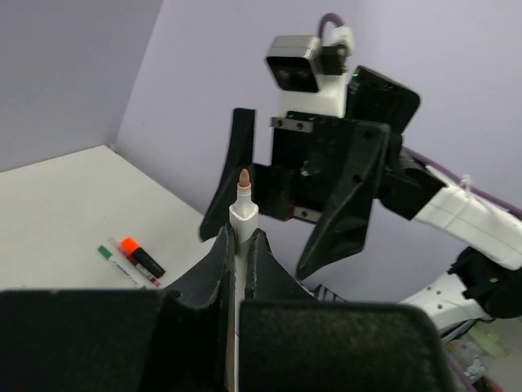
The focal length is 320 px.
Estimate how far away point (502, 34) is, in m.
0.588
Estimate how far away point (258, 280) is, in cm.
8.6
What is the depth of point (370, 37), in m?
0.644
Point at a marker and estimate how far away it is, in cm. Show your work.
Location: (134, 251)
Edge pixels: (123, 240), (161, 276)
Span in the image = sqrt((161 - 123)^2 + (276 - 240)^2) = 52 px
Actual span ≈ 10.6 cm
Distance from the camera = focal length * actual span / span in the image = 320 * 10.6 / 52 = 65.2 cm
